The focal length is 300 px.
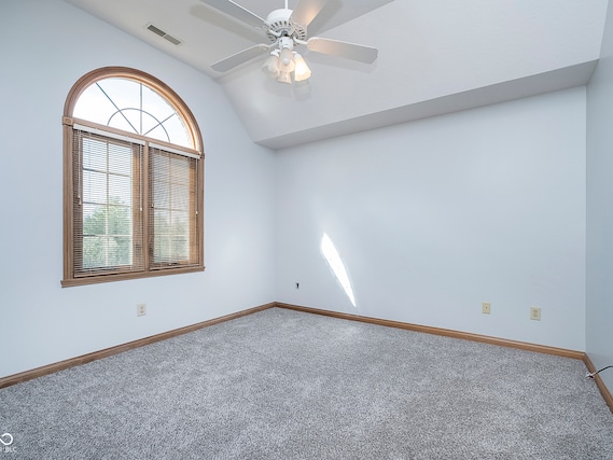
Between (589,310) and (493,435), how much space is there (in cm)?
151

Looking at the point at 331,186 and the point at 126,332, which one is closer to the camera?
the point at 126,332

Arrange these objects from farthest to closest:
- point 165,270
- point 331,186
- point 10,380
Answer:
point 331,186 > point 165,270 > point 10,380

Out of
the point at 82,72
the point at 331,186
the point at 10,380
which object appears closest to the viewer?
the point at 10,380

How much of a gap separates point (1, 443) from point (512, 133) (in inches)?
163

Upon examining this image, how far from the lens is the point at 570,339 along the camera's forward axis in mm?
2484

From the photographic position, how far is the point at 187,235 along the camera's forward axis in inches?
136

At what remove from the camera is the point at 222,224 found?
3.76 meters

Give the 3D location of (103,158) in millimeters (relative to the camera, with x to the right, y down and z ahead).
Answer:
(-1790, -630, 2749)

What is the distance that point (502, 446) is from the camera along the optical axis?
57.8 inches

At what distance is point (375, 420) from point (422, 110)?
274 centimetres

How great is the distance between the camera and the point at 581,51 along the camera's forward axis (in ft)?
6.77

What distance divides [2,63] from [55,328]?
195 centimetres

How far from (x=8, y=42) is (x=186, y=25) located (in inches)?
49.1

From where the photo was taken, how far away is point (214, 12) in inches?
95.0

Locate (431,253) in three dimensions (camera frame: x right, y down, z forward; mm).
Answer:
(1334, 253, 3172)

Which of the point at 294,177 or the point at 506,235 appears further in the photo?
the point at 294,177

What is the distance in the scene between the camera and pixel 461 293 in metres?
3.00

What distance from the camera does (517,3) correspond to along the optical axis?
1997 millimetres

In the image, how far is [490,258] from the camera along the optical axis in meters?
2.84

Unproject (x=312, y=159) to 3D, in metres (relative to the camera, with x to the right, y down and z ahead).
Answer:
(0.09, -0.95, 4.11)

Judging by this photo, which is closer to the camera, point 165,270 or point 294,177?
point 165,270

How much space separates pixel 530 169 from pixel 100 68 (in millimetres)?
3895
